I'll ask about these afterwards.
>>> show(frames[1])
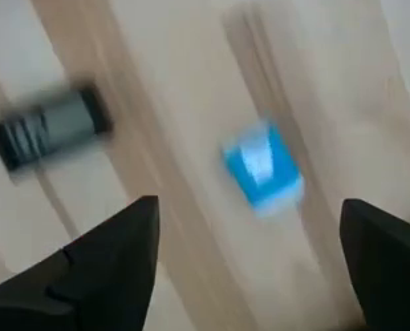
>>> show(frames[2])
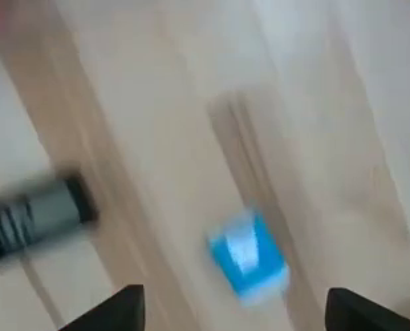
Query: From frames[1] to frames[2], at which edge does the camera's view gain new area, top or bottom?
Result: top
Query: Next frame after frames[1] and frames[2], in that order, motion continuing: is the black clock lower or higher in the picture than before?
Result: lower
